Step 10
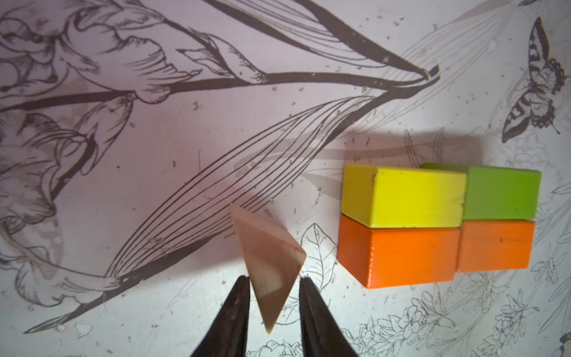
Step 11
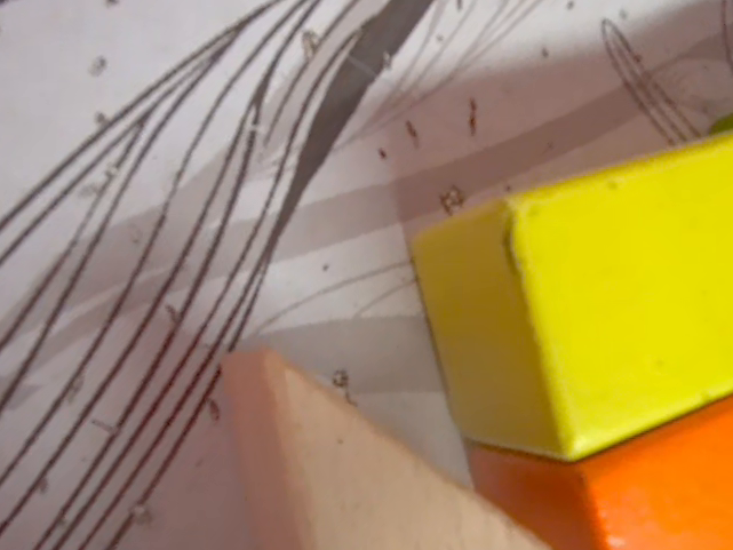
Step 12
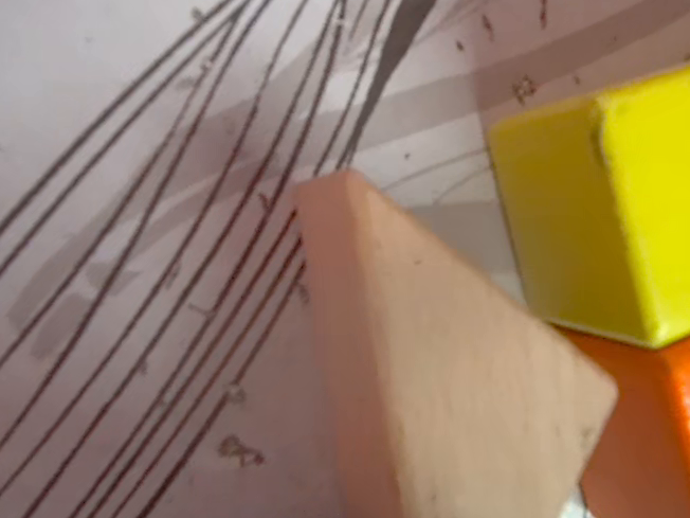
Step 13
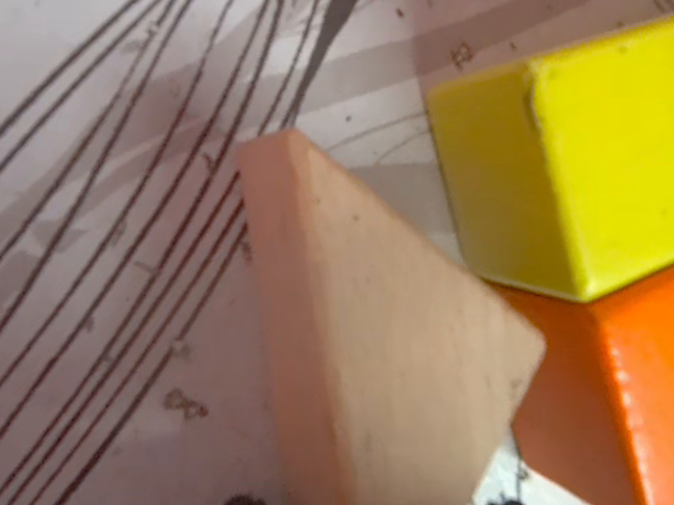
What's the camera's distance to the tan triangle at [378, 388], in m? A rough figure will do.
0.08

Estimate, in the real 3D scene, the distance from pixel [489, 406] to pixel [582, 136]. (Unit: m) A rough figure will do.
0.03

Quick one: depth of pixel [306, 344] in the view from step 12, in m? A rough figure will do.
0.10

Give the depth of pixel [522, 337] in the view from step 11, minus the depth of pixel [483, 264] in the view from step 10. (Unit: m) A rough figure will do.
-0.03

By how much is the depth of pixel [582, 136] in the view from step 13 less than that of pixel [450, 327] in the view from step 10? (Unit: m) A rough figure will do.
0.08

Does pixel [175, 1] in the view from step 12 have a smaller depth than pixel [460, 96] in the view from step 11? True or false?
True

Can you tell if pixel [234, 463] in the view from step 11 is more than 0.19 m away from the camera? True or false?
False

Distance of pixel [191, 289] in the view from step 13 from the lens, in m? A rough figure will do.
0.10

